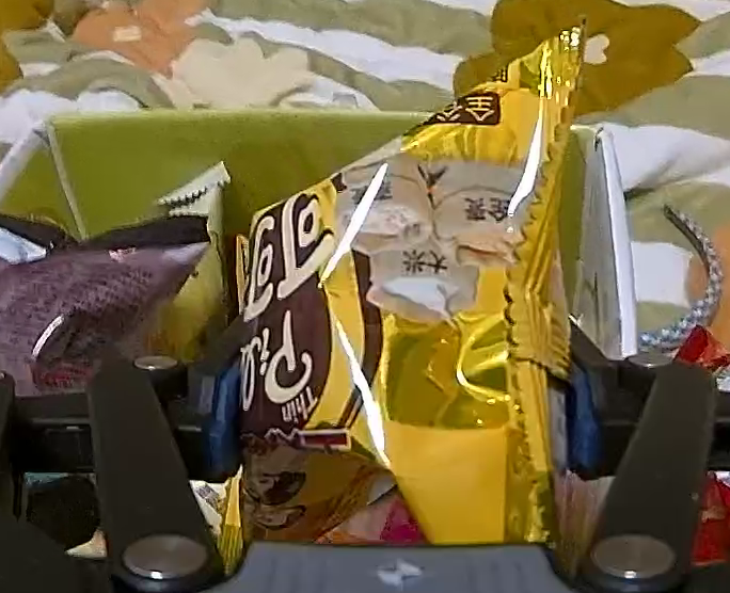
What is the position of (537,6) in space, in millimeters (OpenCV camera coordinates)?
(189, -313, 812)

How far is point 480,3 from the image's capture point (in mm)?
835

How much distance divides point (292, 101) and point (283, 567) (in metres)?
0.752

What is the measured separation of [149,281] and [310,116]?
0.100 meters

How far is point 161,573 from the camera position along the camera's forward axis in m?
0.062

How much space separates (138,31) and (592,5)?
0.559 meters

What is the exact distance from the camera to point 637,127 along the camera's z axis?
657 millimetres

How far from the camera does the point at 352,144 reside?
31.5 cm

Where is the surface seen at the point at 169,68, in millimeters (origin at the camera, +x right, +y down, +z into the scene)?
(-224, -252, 855)

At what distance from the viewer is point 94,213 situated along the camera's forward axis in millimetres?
363

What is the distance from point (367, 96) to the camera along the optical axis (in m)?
0.769

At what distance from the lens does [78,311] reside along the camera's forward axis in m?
0.242

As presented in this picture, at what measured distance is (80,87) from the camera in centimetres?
79.1

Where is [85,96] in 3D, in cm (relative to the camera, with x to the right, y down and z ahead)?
(-29.4, -20.0, 77.8)

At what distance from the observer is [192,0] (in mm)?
951

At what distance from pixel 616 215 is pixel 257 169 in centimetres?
15.4
